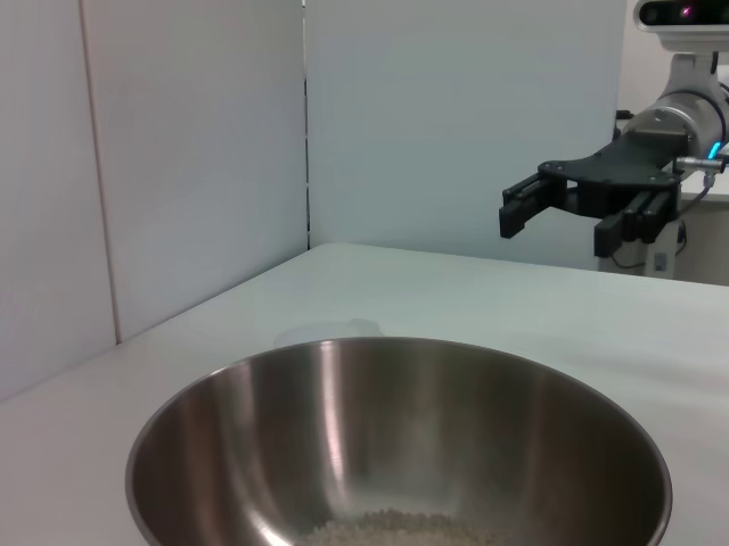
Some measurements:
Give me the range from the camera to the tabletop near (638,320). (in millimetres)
roughly 687 millimetres
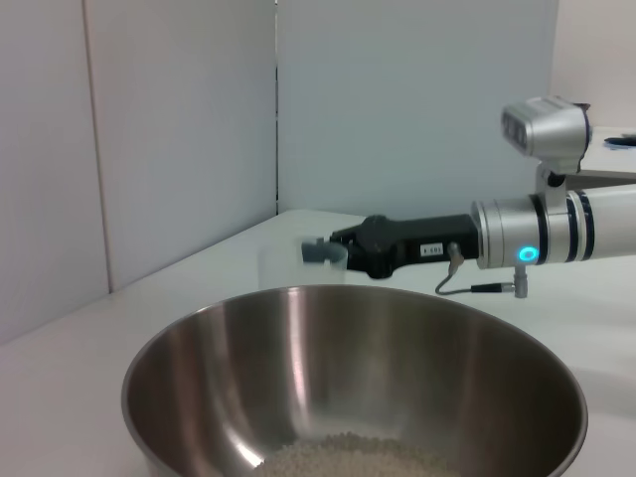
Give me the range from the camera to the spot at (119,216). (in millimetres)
roughly 624 millimetres
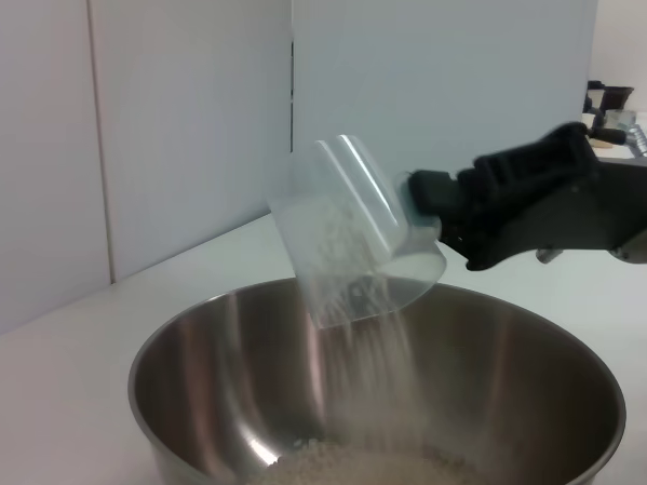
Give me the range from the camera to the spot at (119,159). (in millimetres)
roughly 616 millimetres
